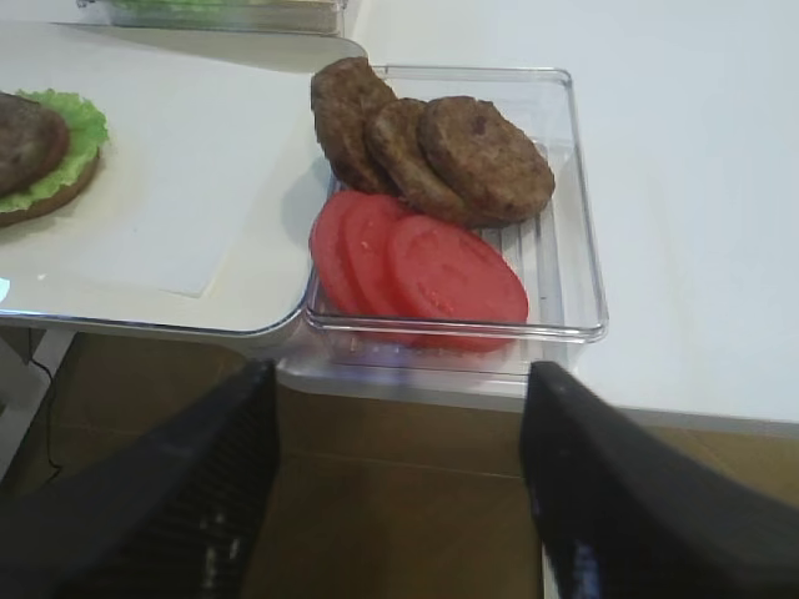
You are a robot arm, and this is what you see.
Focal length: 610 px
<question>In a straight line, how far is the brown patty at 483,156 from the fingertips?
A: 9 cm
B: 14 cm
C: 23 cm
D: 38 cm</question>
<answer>C</answer>
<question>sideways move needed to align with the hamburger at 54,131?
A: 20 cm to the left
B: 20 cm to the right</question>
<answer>A</answer>
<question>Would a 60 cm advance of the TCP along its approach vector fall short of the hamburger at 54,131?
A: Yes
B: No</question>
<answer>B</answer>
